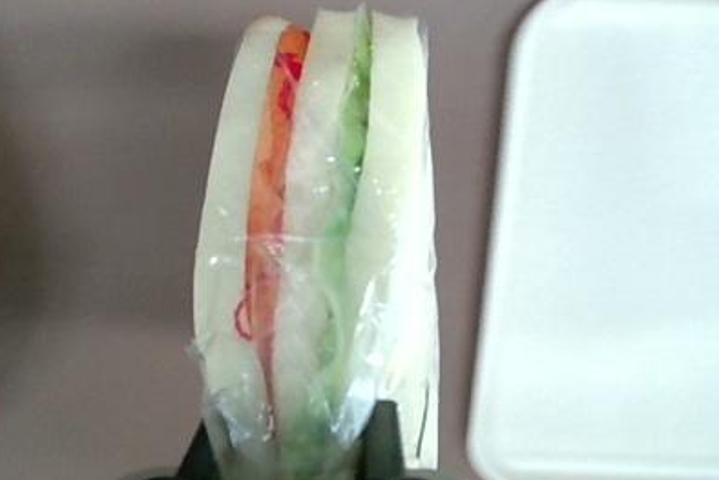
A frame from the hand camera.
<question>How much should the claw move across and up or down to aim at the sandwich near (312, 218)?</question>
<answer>0.3 cm right, 5.4 cm up</answer>
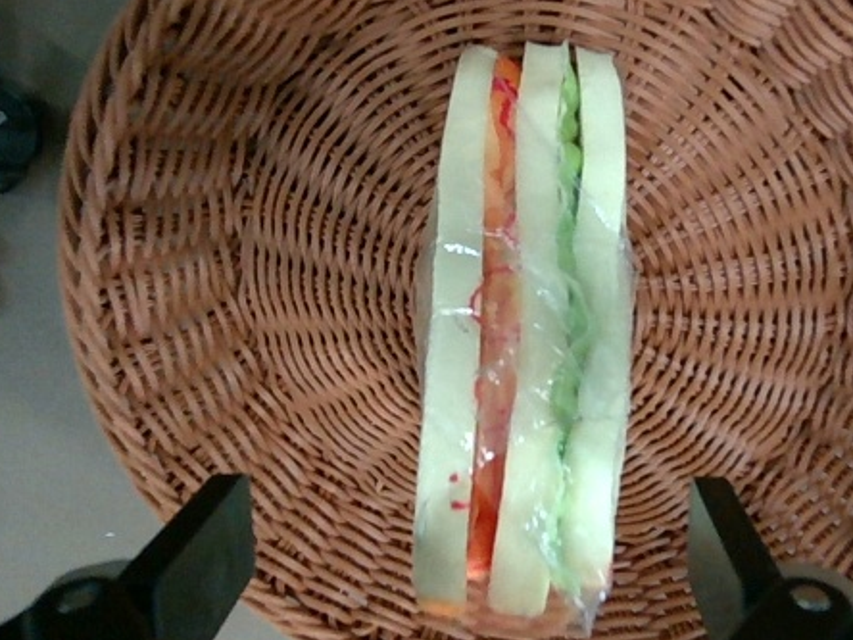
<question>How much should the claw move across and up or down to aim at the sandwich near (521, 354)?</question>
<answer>1.0 cm right, 2.4 cm up</answer>
